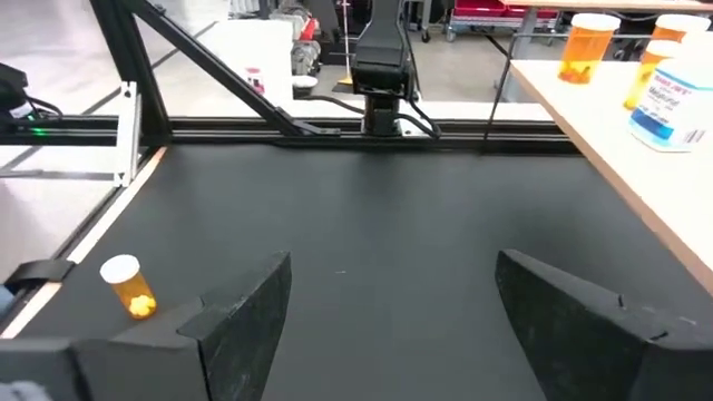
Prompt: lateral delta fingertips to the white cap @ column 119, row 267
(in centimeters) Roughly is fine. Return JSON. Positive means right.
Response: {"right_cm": -22}

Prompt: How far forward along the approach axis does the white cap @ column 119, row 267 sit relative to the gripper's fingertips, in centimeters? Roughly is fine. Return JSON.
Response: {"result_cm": 17}

